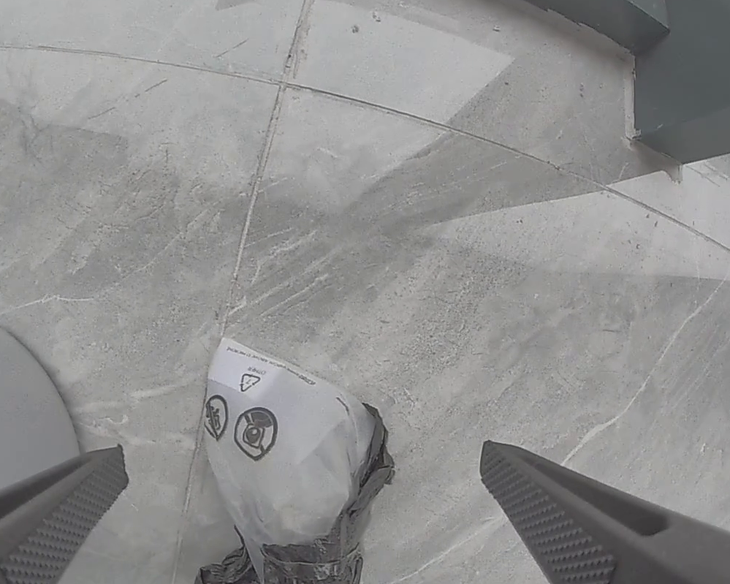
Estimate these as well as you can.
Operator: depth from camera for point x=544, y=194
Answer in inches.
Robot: Roughly 9.6 in.
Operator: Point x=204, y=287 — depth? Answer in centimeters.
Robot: 20.4 cm or so.
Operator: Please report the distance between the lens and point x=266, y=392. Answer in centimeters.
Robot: It's 17.2 cm away.
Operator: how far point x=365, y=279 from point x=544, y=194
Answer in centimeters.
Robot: They're about 13.5 cm apart.
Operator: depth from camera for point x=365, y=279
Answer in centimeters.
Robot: Close to 22.3 cm.
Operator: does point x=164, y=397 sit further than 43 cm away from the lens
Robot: no
